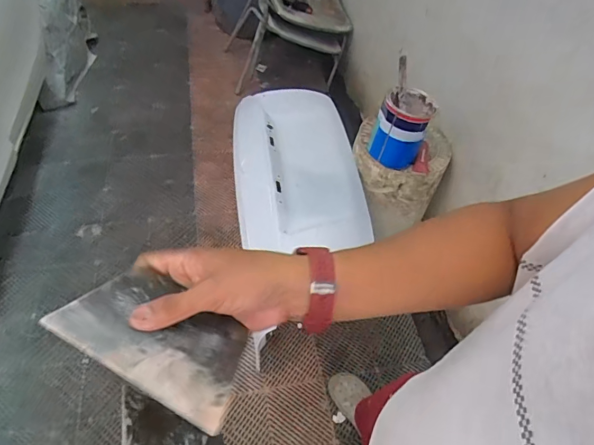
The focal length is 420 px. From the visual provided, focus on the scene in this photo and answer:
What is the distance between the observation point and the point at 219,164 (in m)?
2.070

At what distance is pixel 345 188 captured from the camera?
1390 millimetres

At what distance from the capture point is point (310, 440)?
4.419ft

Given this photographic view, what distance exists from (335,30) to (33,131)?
1634 millimetres

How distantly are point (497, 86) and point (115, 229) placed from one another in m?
1.602

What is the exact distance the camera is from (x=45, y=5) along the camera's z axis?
1952 millimetres

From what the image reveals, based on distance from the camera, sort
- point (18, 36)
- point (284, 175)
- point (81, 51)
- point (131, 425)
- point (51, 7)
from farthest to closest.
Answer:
point (81, 51) > point (51, 7) > point (18, 36) > point (284, 175) > point (131, 425)

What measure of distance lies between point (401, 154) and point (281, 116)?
50.4 cm

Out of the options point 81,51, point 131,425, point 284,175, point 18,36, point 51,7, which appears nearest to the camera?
point 131,425

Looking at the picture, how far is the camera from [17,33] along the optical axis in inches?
70.17

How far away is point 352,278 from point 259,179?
3.559 ft

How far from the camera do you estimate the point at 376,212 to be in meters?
1.505

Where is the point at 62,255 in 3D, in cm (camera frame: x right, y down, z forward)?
(-94.3, 13.1, 169.6)

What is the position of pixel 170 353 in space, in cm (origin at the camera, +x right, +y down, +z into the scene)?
(-9.7, 10.0, 32.0)

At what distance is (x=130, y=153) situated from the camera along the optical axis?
6.643 ft

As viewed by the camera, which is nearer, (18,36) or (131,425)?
(131,425)

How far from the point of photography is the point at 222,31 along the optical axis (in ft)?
8.656

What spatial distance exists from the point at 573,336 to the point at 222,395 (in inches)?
9.35

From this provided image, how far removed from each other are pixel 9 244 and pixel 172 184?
69.4 cm

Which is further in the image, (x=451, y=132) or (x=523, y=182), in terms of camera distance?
(x=451, y=132)

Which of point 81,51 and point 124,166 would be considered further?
point 81,51

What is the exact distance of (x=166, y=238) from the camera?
1.936 meters

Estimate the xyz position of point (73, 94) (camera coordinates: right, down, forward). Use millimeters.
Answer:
(-1213, -693, 2283)
